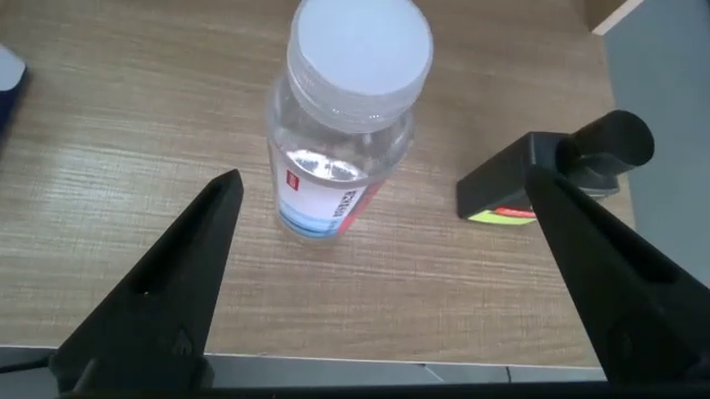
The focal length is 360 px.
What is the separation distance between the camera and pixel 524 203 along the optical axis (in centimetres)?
24.6

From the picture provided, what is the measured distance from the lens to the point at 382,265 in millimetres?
287

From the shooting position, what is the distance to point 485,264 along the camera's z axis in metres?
0.30

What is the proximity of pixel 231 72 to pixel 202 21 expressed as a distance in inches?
2.24

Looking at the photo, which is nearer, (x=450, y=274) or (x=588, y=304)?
(x=588, y=304)

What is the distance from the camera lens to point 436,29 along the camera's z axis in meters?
0.36

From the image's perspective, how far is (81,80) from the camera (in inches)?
11.13

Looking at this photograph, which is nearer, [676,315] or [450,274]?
[676,315]

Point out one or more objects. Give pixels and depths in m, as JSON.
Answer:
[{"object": "block", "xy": [495, 177], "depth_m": 0.255}]

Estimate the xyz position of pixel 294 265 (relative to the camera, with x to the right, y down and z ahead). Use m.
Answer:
(-0.045, 0.051, 0.274)

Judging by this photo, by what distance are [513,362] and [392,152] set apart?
238 millimetres

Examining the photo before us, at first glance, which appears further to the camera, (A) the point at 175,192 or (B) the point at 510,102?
(B) the point at 510,102

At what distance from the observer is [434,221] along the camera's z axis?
30.5 cm

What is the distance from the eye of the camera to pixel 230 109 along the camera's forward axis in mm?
300

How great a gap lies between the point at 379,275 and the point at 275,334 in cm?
8.9

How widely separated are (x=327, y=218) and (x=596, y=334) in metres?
0.12

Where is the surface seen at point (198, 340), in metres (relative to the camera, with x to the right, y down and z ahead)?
(-0.037, 0.034, 0.085)

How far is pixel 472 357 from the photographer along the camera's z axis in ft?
0.92
